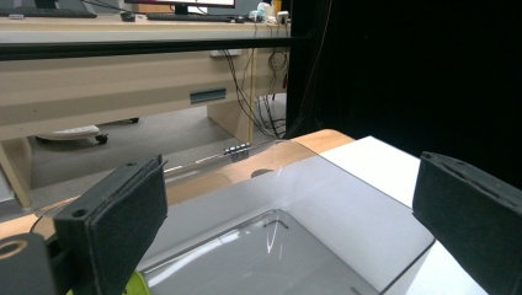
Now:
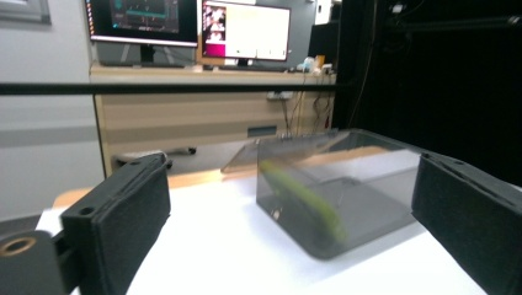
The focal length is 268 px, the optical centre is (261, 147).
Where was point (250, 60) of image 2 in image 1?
[190, 6]
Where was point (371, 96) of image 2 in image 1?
[332, 51]
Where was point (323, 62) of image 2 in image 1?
[279, 8]
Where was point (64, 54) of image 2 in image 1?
out of view
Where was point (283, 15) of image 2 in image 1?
out of view
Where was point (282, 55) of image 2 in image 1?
[229, 0]
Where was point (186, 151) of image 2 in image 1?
[126, 121]
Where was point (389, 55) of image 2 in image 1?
[354, 0]
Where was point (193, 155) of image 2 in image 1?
[136, 124]
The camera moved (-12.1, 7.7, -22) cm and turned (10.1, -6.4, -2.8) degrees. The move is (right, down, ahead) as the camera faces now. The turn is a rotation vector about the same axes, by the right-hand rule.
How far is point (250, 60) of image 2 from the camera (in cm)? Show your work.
In image 1: (190, 6)
Lens distortion: small
Corrected for the turn = (190, 6) rotated by (-10.1, 6.4, 2.8) degrees = (230, 62)
Parallax in x = 230 - 250 = -20 px
Pixels from centre = 230 - 261 = -31 px
Depth = (focal length * move right - pixels from centre * move ahead) / parallax = (268 * (-12.1) - (-31) * (-22)) / (-20) = (-3242.8 - 682) / (-20) = -3924.8 / (-20) = 196.2 cm
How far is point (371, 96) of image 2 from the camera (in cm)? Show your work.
In image 1: (332, 51)
Lens distortion: small
Corrected for the turn = (332, 51) rotated by (-10.1, 6.4, 2.8) degrees = (365, 103)
Parallax in y = 103 - 96 = 7 px, too small to triangulate
Estimated depth ≈ 157.1 cm
